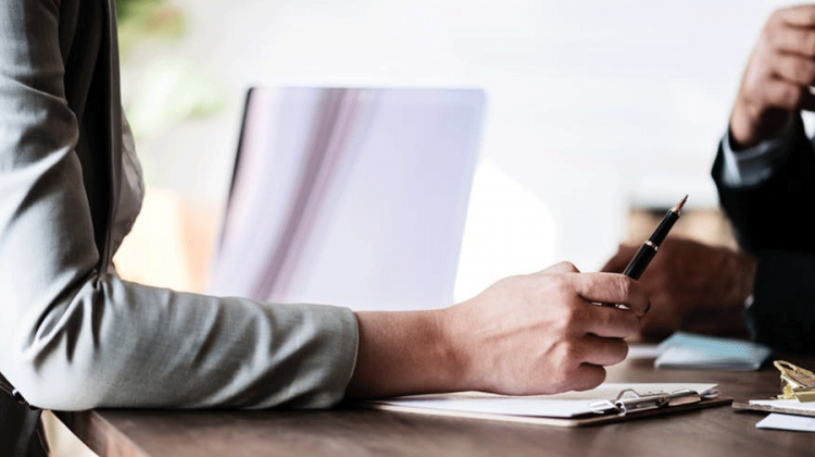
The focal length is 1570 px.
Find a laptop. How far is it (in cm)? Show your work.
Position in the image: (349, 196)
Edges: (210, 270), (479, 137)
Apparent size = √((479 − 210)² + (270 − 137)²) = 300 px
Real size ≈ 29.1 cm
Distance from the camera = focal length × real size ÷ apparent size = 1570 × 29.1 ÷ 300 = 152.3 cm
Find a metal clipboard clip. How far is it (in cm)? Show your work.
Position in the image: (644, 400)
Edges: (590, 406), (702, 395)
Apparent size = √((702 − 590)² + (406 − 395)²) = 113 px
Real size ≈ 8.3 cm
Distance from the camera = focal length × real size ÷ apparent size = 1570 × 8.3 ÷ 113 = 115.3 cm
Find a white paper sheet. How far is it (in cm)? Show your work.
Position in the image: (534, 403)
Edges: (377, 403), (713, 386)
Apparent size = √((713 − 377)² + (403 − 386)²) = 336 px
Real size ≈ 24.7 cm
Distance from the camera = focal length × real size ÷ apparent size = 1570 × 24.7 ÷ 336 = 115.4 cm
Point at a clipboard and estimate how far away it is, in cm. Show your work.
Position in the image: (555, 414)
Edges: (356, 404), (731, 400)
Apparent size = √((731 − 356)² + (404 − 400)²) = 375 px
Real size ≈ 27.2 cm
Distance from the camera = focal length × real size ÷ apparent size = 1570 × 27.2 ÷ 375 = 113.9 cm
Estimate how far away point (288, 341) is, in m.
1.12
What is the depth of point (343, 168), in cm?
153.5
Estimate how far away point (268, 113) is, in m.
1.60
